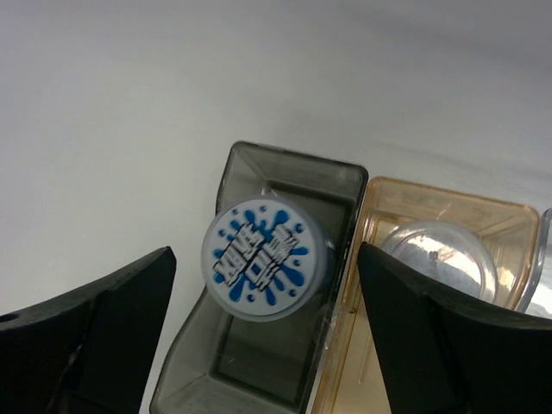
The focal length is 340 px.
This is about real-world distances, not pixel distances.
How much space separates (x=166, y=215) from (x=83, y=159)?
0.330 feet

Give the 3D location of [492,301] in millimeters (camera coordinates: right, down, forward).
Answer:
(102, 44, 160)

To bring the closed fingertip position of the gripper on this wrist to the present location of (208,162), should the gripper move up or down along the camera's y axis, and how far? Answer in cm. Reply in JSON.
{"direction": "up", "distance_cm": 5.7}

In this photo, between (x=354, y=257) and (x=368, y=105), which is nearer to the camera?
(x=354, y=257)

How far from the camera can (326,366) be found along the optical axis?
213 mm

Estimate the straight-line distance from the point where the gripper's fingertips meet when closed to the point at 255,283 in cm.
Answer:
2.9

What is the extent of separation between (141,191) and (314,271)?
17.8cm

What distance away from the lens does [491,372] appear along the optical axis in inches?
2.27

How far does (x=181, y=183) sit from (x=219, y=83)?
0.091m

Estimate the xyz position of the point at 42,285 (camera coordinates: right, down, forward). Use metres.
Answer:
(-0.197, 0.064, 0.283)

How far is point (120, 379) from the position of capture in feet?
0.323

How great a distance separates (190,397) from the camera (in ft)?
0.697

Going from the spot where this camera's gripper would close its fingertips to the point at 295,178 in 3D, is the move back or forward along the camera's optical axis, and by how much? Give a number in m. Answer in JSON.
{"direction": "forward", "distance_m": 0.037}

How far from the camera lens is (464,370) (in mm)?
66

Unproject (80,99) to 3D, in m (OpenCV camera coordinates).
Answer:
(-0.184, -0.102, 0.315)

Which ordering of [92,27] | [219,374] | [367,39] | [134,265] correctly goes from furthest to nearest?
[92,27] → [367,39] → [219,374] → [134,265]

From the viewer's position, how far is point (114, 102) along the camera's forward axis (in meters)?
0.306

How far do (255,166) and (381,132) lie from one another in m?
0.109

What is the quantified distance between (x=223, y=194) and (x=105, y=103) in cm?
19.1

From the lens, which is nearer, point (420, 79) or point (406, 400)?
point (406, 400)

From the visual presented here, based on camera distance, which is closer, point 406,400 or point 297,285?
point 406,400

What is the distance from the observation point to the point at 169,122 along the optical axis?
0.946 ft

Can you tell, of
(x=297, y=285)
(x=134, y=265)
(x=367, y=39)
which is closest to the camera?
(x=134, y=265)

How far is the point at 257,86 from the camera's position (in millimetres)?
277

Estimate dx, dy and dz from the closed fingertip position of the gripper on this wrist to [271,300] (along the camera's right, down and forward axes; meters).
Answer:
(0.002, 0.026, 0.019)

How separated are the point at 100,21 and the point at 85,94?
0.079 metres

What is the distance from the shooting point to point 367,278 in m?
0.135
